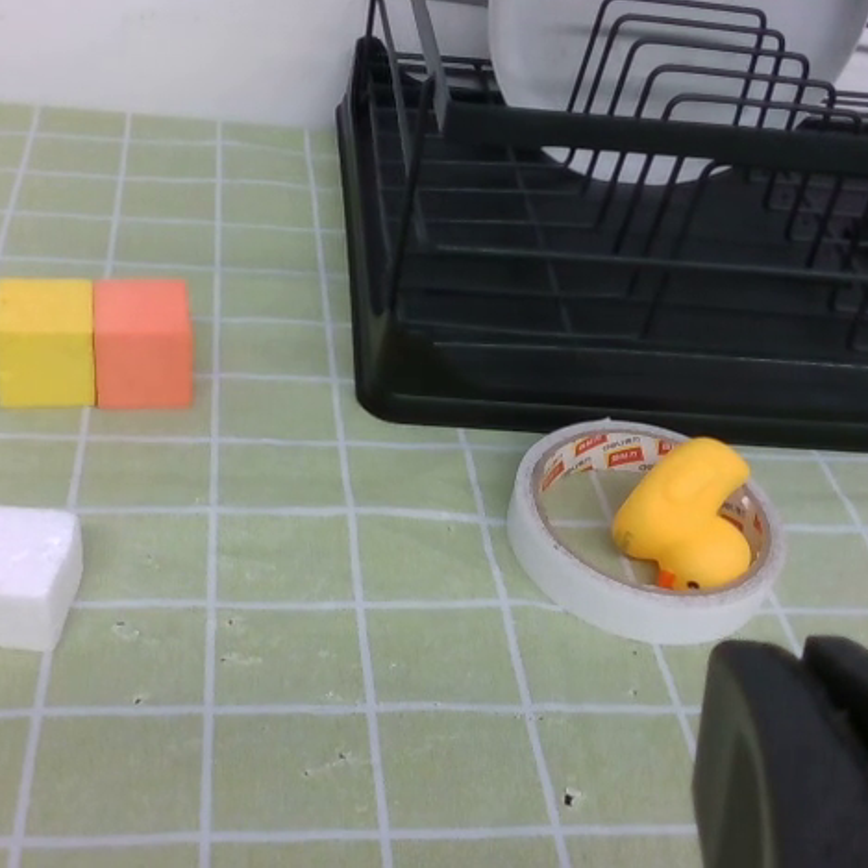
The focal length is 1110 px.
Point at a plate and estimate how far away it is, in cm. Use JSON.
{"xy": [772, 26], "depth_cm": 61.6}
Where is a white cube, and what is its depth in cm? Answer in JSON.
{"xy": [12, 572], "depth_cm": 34.2}
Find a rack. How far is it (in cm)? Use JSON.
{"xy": [759, 298], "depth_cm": 53.8}
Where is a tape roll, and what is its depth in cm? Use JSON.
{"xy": [635, 609], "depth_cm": 37.8}
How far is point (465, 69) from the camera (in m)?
0.704
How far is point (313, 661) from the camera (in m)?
0.365
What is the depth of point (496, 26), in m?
0.611
